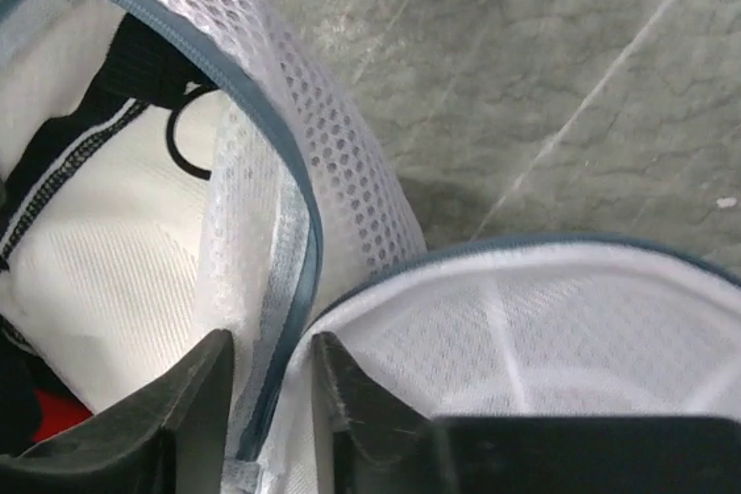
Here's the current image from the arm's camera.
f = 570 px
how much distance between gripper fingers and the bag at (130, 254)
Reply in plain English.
Close to 6.1 centimeters.
